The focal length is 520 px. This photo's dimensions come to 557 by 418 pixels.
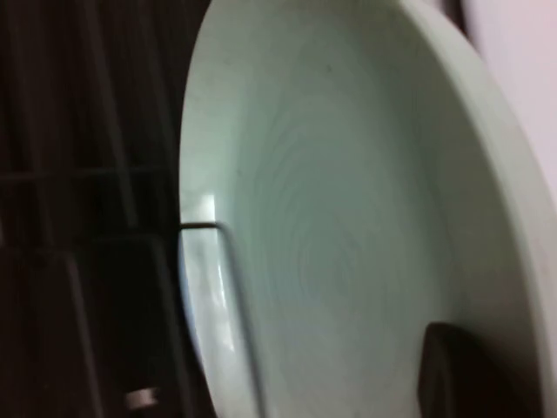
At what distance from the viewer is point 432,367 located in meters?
0.106

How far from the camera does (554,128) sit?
0.246 metres

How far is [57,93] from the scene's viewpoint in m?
0.236

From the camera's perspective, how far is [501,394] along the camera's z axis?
83 millimetres

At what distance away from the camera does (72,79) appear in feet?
0.792

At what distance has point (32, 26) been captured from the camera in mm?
231

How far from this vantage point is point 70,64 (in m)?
0.241

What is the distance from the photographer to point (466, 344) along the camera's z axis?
0.101 meters
